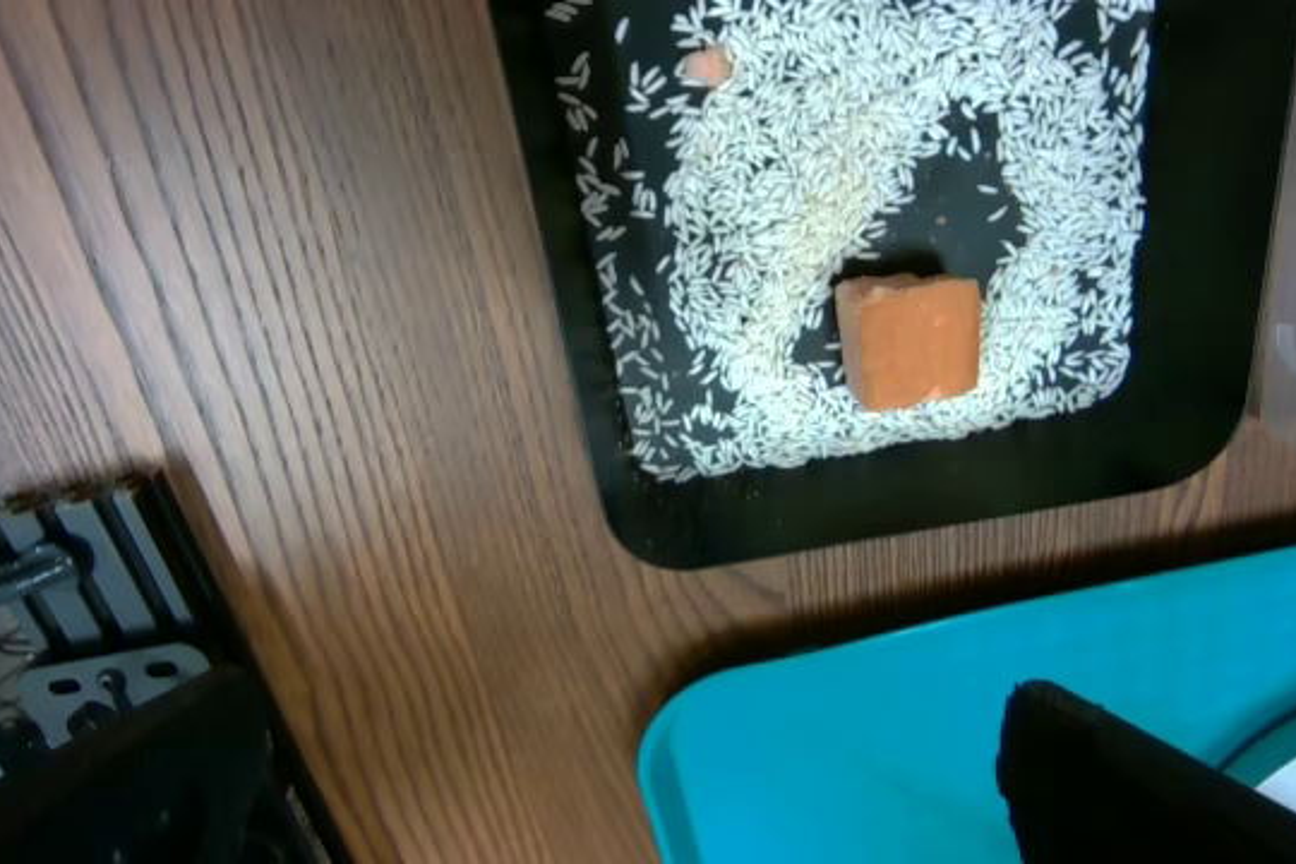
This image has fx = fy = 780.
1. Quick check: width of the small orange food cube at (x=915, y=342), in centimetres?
Approximately 4.0 centimetres.
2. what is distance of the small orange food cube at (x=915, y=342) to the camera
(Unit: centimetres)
Looks like 22.5 centimetres.
